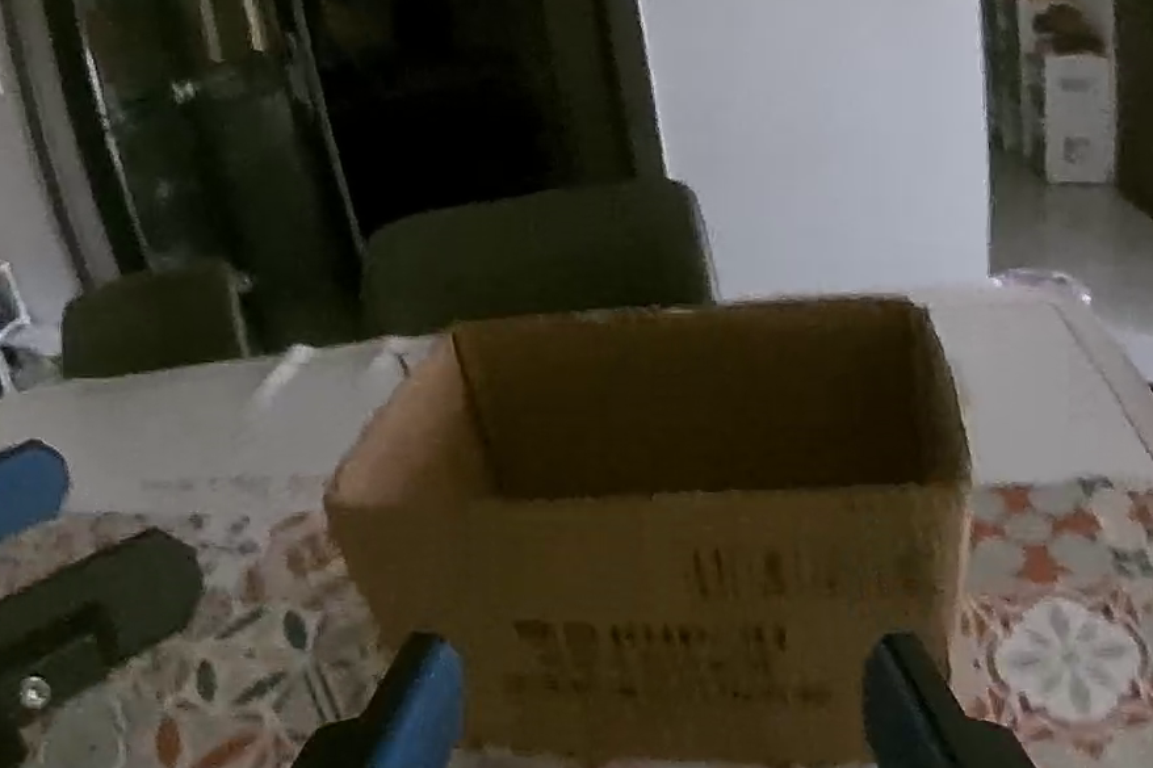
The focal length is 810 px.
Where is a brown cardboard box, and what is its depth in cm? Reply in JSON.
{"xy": [661, 528], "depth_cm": 25.8}
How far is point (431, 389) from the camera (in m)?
0.373
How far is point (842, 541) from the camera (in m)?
0.248
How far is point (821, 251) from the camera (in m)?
1.480
